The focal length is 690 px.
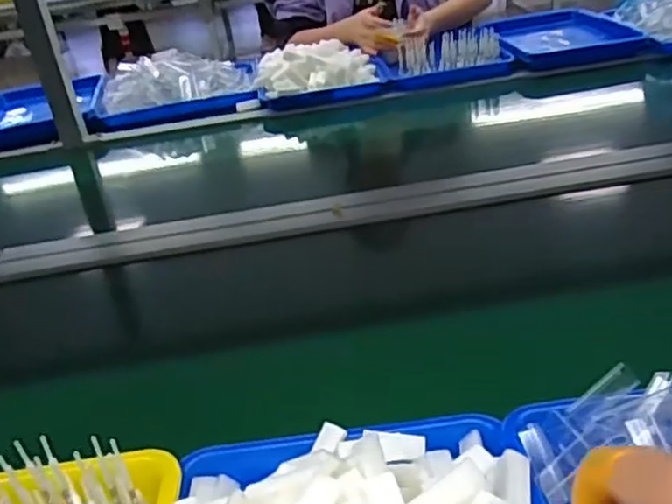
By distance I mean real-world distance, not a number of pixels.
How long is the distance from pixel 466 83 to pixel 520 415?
1.00 meters

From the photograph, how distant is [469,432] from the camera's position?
502 millimetres

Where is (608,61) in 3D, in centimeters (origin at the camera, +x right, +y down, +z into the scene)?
(54.2, -37.9, 136.9)

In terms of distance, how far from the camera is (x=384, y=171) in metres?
2.08

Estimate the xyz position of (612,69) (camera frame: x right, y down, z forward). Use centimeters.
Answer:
(55.2, -36.4, 137.2)

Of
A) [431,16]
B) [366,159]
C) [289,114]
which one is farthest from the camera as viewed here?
[366,159]

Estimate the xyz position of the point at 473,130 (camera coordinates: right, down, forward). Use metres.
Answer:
(0.413, -0.363, 2.063)

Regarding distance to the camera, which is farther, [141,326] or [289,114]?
[141,326]

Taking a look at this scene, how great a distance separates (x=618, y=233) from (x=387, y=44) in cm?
88.7

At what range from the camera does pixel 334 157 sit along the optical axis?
2056 mm

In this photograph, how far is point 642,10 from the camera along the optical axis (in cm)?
149.8

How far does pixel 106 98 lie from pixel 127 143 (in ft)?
0.34

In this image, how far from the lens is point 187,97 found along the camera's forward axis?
4.461 ft

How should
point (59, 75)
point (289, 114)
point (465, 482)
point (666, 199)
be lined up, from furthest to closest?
point (666, 199) > point (289, 114) > point (59, 75) > point (465, 482)

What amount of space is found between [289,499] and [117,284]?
3.828 feet

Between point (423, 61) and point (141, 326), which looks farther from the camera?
point (141, 326)

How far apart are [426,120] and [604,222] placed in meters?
0.57

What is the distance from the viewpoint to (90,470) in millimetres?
449

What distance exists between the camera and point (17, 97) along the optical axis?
5.142ft

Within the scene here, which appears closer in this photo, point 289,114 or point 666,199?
point 289,114

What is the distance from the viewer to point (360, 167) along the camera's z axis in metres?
2.09

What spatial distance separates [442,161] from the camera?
6.803 feet

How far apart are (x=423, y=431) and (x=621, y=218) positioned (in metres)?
1.58
